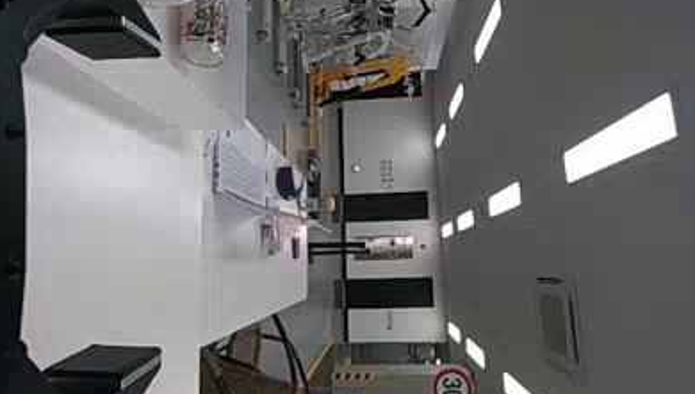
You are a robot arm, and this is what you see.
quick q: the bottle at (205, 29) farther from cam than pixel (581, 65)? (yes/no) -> no
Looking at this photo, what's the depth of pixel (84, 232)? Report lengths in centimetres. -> approximately 35.6 centimetres
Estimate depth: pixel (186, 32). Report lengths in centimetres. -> approximately 50.4 centimetres
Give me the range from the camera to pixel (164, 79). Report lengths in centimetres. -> approximately 38.2 centimetres
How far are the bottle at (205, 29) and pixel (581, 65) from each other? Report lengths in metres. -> approximately 3.403 metres
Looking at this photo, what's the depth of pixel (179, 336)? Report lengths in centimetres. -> approximately 51.2 centimetres
